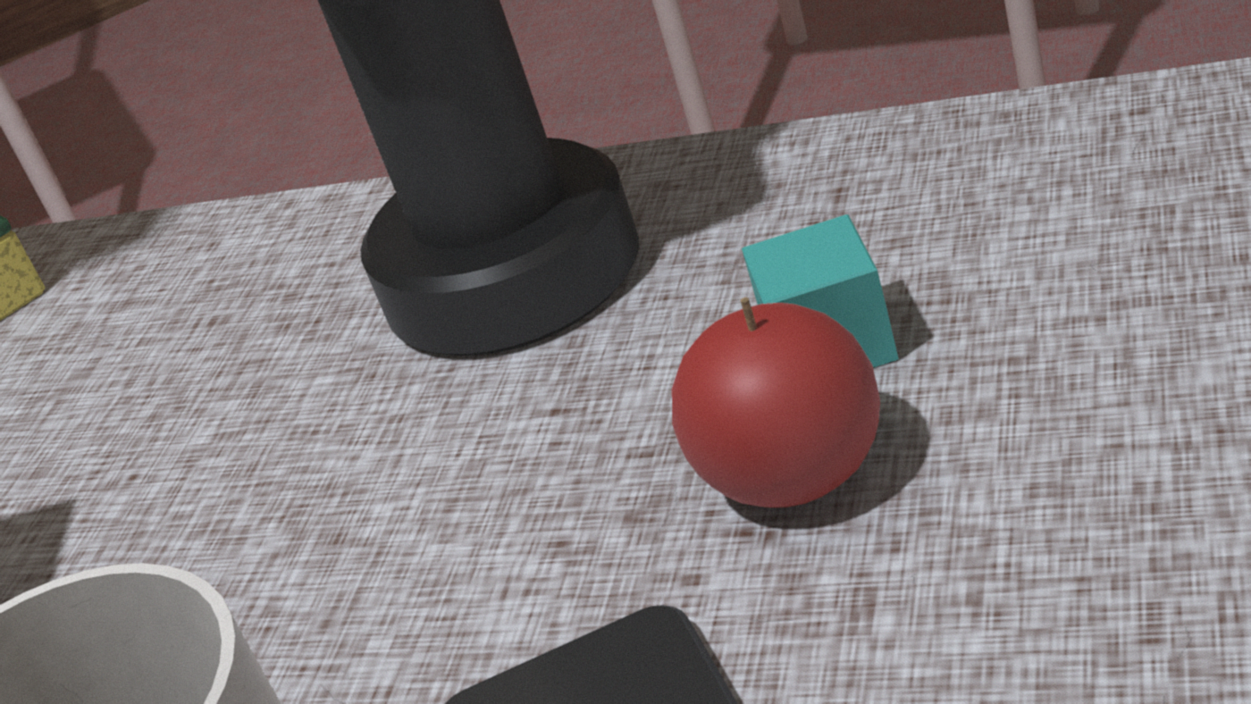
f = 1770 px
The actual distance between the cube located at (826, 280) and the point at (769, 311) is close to 0.044 m.
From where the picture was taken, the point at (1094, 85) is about 0.669 m away.
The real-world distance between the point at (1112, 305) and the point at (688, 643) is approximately 0.184 m.
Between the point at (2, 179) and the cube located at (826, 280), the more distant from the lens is the point at (2, 179).
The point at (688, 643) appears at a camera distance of 0.476 m.
